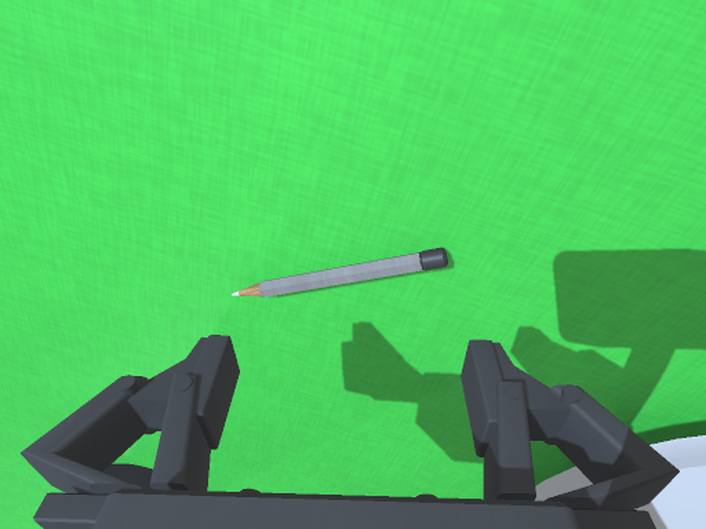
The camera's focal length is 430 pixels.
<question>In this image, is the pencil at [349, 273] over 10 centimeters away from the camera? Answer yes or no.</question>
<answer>Yes.</answer>
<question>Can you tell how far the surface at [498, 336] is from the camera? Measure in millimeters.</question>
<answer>That's 201 millimeters.</answer>
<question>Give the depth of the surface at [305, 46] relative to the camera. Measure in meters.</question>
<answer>I'd say 0.137 meters.</answer>
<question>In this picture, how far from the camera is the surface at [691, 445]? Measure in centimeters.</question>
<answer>It's 20.0 centimeters away.</answer>
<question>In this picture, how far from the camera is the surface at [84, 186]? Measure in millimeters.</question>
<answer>185 millimeters, roughly.</answer>
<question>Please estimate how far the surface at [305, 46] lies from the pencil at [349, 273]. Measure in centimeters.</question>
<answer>Just about 8.7 centimeters.</answer>
